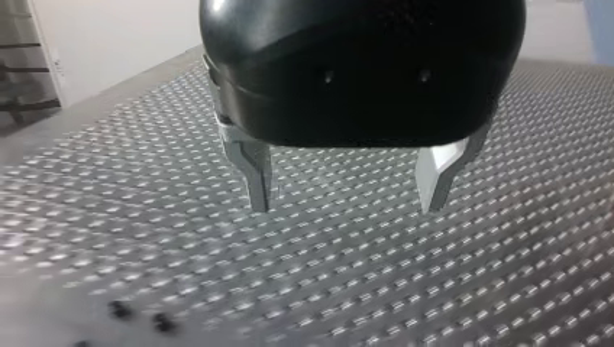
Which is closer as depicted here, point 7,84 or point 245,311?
point 245,311

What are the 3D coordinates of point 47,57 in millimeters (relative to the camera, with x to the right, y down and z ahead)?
(-1001, -492, 1667)

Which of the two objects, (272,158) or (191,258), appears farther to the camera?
(272,158)

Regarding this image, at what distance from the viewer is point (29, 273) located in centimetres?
29.2

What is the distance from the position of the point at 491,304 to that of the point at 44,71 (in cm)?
219.5

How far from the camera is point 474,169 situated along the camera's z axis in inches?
16.40

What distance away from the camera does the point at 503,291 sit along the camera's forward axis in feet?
0.931

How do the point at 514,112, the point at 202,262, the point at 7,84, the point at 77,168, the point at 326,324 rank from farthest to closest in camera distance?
the point at 7,84
the point at 514,112
the point at 77,168
the point at 202,262
the point at 326,324

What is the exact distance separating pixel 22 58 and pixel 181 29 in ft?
3.236

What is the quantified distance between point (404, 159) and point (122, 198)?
259 millimetres

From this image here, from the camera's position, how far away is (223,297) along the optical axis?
27.7 cm

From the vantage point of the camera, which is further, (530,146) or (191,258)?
(530,146)

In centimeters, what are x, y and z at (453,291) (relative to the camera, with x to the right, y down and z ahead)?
(9.1, 6.7, 28.3)

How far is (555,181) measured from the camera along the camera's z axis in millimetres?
400

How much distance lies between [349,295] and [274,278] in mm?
52

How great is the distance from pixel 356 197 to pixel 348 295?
0.371ft

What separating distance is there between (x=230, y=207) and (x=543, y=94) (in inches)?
18.31

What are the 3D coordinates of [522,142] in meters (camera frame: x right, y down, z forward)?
(0.222, -0.047, 0.468)

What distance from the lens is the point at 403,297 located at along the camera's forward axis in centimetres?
27.8

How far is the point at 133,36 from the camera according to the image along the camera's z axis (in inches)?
58.61

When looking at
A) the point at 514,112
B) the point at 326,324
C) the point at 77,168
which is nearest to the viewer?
the point at 326,324

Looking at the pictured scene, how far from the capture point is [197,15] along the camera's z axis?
4.422 ft

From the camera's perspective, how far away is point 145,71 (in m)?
0.644
